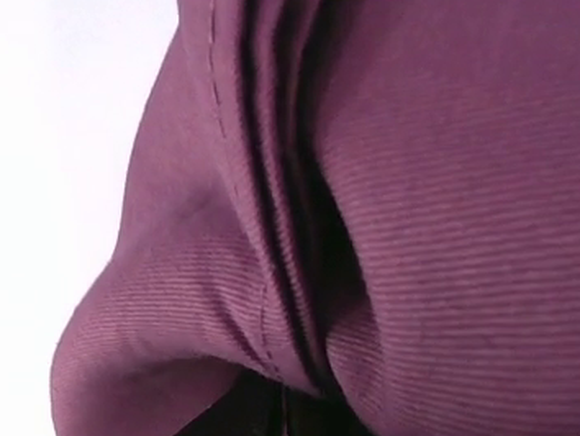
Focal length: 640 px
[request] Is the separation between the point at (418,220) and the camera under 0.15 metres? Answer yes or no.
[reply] Yes
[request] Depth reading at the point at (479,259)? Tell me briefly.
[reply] Close to 0.08 metres.
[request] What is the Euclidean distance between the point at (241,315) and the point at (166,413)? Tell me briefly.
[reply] Just about 0.05 metres.
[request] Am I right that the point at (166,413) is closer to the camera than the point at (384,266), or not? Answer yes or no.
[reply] No
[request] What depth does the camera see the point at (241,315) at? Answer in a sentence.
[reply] The depth is 0.10 metres.
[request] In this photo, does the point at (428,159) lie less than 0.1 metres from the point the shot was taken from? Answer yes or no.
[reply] Yes
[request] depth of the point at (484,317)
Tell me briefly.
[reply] 0.08 metres, roughly.
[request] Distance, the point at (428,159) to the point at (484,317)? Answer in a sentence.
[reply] I'd say 0.02 metres.
